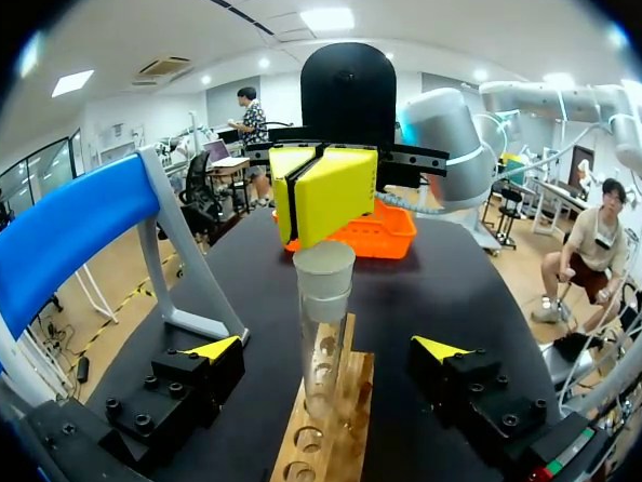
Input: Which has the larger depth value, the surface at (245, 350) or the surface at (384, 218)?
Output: The surface at (384, 218)
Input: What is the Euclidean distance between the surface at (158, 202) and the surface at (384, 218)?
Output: Approximately 49.3 cm
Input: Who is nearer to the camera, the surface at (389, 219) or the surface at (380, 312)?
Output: The surface at (380, 312)
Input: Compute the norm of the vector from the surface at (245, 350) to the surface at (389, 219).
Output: Approximately 44.3 cm
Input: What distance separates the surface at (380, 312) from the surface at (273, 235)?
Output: Approximately 34.2 cm
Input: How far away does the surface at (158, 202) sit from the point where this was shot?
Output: Approximately 19.2 cm
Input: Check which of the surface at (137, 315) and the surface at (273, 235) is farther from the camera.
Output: The surface at (137, 315)
